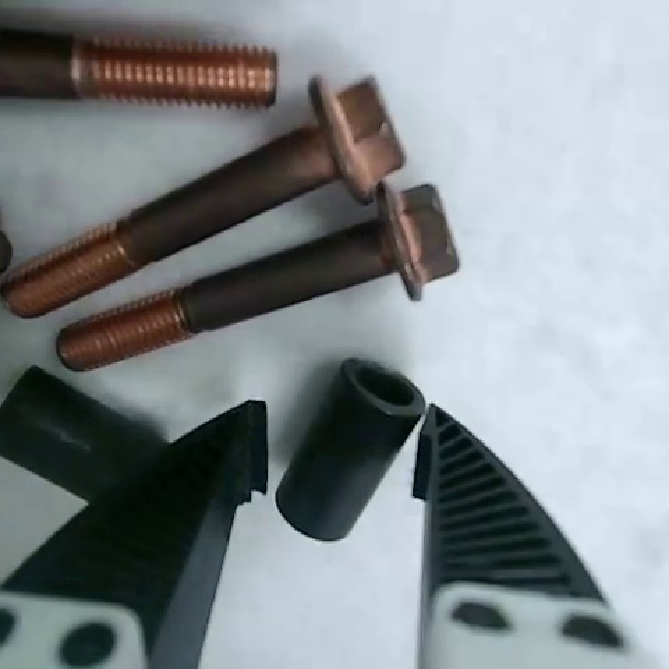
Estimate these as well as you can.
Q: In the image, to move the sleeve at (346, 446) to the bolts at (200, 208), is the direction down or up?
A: up
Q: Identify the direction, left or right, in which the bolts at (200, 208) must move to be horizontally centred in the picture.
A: right
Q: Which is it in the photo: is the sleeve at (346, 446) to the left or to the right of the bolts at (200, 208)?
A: right
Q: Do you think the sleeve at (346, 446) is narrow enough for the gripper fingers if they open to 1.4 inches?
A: yes
